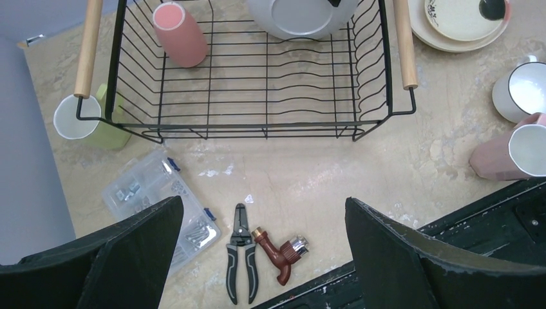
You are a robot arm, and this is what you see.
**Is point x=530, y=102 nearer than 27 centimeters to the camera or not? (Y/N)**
N

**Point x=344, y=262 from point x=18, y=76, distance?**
778 millimeters

